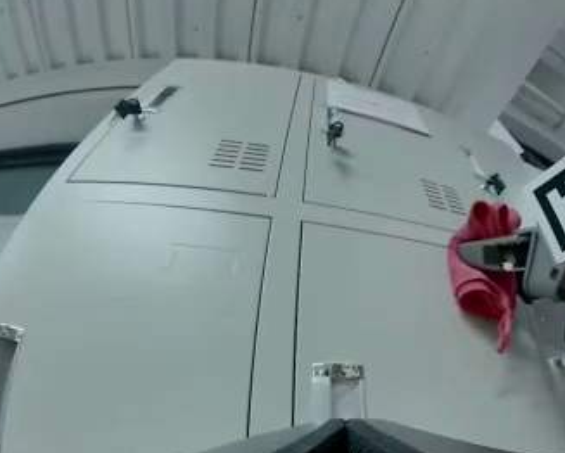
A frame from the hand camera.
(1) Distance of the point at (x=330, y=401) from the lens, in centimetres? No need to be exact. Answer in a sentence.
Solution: The camera is 16 cm from the point at (x=330, y=401).
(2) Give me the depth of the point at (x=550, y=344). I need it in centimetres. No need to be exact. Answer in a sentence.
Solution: It's 20 cm away.
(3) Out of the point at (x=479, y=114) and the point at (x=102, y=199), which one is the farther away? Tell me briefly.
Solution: Looks like the point at (x=479, y=114).
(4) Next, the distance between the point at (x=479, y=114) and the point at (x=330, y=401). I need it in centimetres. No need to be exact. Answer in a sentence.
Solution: It's about 173 cm.
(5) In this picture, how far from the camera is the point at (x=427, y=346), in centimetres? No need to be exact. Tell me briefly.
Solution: Maybe 19 cm.
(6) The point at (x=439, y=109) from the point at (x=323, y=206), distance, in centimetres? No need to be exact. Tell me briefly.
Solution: Approximately 169 cm.
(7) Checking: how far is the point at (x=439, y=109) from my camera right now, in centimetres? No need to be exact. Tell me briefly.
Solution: 149 cm.
